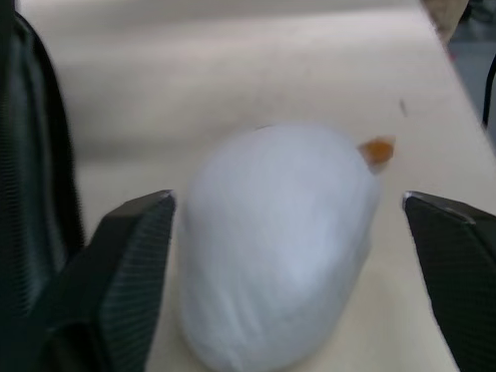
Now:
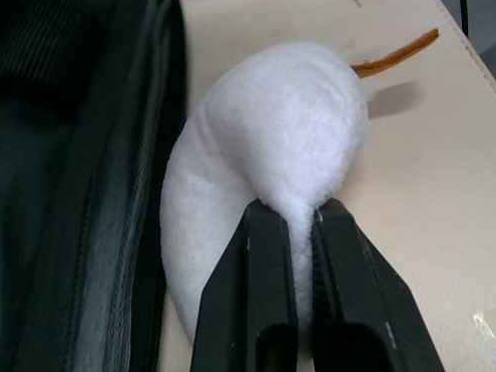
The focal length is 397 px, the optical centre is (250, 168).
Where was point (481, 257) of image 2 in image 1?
hidden
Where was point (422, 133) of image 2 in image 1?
hidden
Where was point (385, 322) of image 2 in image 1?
on the gripper
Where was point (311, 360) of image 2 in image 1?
on the gripper
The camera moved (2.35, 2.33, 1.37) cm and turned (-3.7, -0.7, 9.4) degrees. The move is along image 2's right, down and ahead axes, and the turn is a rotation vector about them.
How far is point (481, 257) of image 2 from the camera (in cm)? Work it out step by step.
In image 1: hidden, so can't triangulate
Estimated depth ~ 10.7 cm
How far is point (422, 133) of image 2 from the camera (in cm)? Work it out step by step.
In image 1: hidden, so can't triangulate
Estimated depth ~ 13.1 cm
